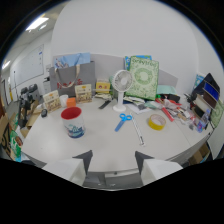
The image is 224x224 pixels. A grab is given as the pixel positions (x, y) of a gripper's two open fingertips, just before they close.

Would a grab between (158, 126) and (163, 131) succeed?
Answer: Yes

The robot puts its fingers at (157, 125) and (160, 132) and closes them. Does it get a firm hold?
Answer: Yes

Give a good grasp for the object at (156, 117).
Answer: [[148, 115], [155, 122]]

